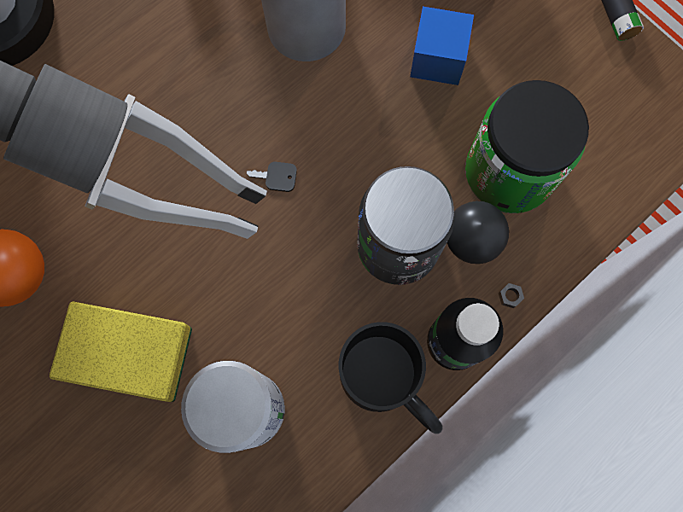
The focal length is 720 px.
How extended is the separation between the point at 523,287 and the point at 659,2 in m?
1.42

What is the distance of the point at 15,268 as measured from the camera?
613mm

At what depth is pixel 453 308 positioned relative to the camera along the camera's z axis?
0.56 m

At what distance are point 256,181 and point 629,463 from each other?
0.46 meters

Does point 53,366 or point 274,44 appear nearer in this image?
point 53,366

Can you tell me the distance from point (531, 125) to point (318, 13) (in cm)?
21.6

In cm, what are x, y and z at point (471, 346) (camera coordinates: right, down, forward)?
(10.0, 7.0, 54.8)

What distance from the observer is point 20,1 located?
27.40 inches

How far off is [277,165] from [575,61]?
0.32 m

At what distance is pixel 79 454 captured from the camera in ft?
2.07

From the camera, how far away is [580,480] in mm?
342

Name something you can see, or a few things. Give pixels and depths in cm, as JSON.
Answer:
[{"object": "block", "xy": [441, 45], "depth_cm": 66.6}, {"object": "sponge", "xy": [121, 352], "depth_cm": 62.2}]

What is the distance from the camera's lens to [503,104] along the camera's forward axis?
0.58 meters

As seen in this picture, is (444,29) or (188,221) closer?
(188,221)

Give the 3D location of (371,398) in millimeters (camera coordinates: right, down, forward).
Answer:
(27, 126, 636)

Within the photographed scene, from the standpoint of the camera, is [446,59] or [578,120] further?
[446,59]

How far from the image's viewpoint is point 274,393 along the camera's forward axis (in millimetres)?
563

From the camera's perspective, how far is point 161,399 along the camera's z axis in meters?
0.61
